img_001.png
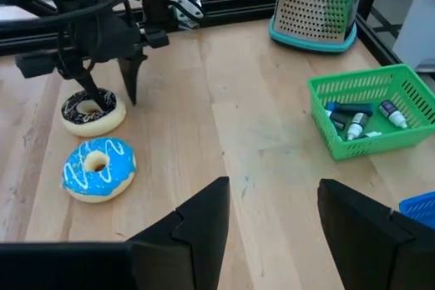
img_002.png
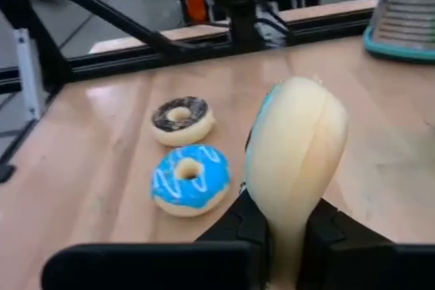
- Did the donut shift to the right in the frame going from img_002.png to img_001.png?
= no
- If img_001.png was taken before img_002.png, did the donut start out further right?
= no
